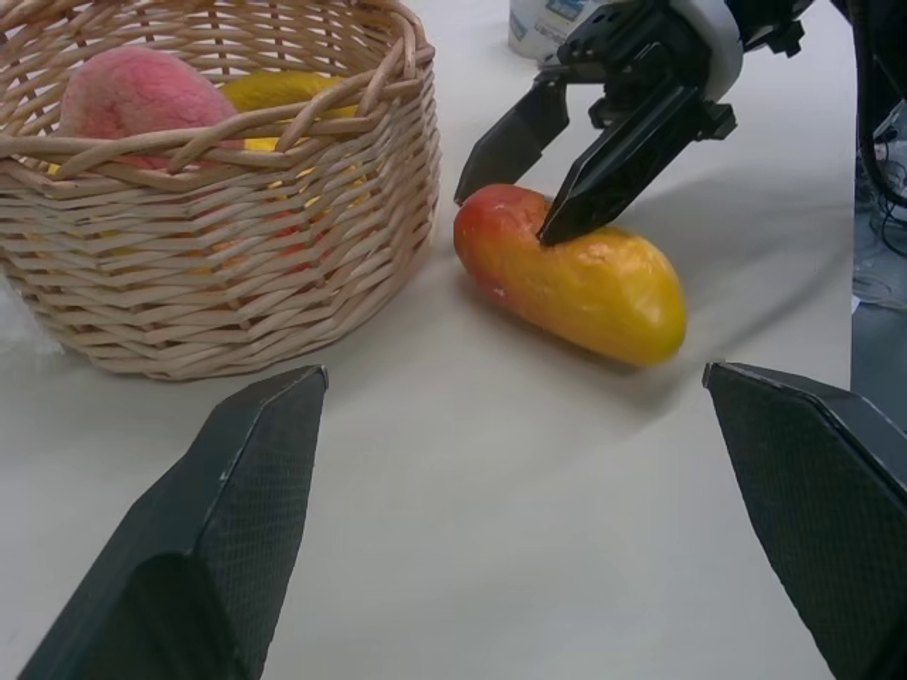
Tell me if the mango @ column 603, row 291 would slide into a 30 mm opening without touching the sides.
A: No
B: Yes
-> A: No
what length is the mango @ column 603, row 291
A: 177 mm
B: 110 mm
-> B: 110 mm
